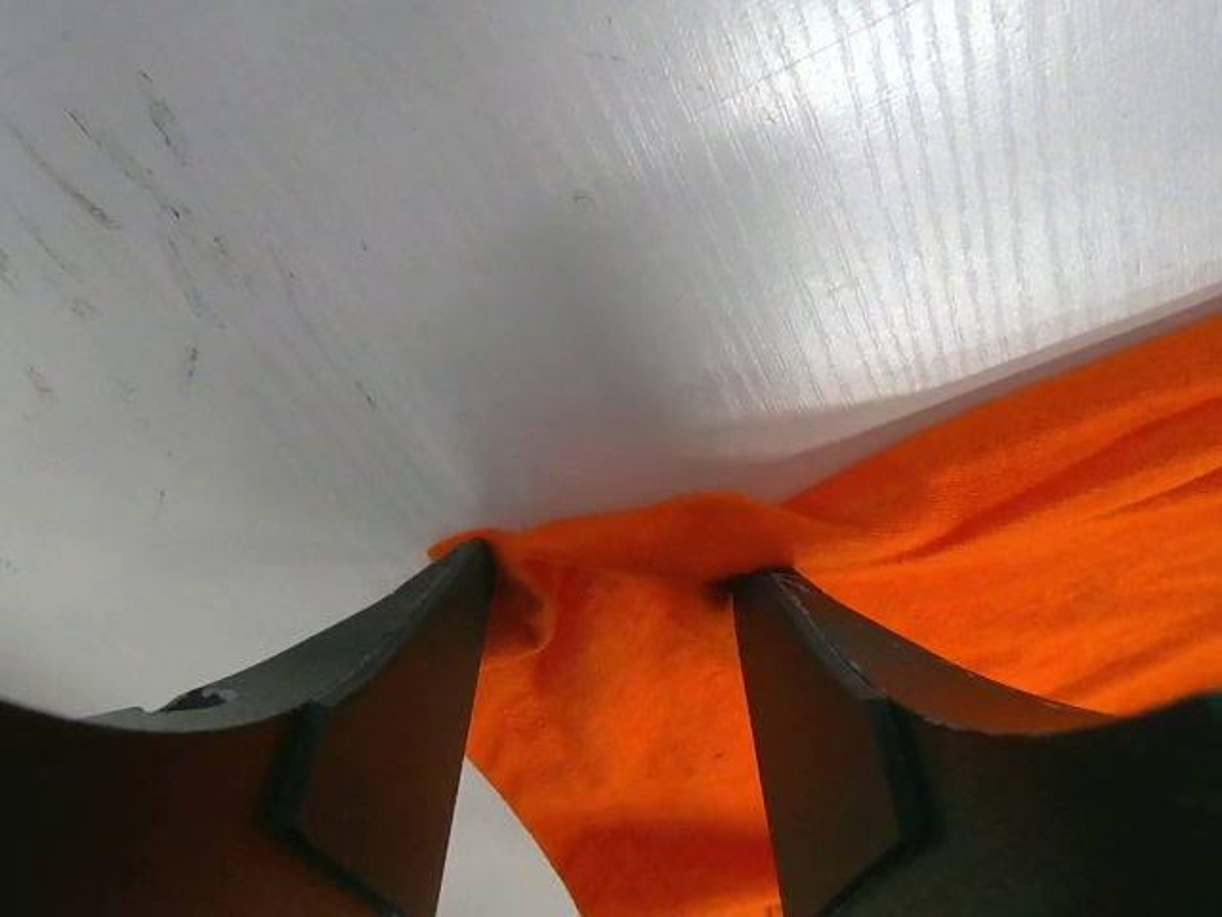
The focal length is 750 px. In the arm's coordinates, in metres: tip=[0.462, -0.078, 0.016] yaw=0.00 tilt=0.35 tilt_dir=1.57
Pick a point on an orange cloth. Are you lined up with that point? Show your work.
Orange cloth: pixel (1037, 535)
Spot straight below the gripper: (607, 556)
Offset right in the image ~ 0.082 m
Offset up in the image ~ 0.008 m
Image right, in the arm's axes = (cos(yaw), sin(yaw)) = (cos(0.00), sin(0.00)) = (1.000, 0.000)
Image up, in the arm's axes = (-sin(yaw), cos(yaw)) = (0.000, 1.000)
Move = offset right * image right + offset up * image up = 0.082 * (1.000, 0.000) + 0.008 * (0.000, 1.000) = (0.082, 0.008) m
New position = tip + move = (0.462, -0.078) + (0.082, 0.008) = (0.544, -0.070) m
Distance to move = sqrt(0.082**2 + 0.008**2) = 0.082 m
Lined up (within 0.02 m)? 0.082 >= 0.02, so no
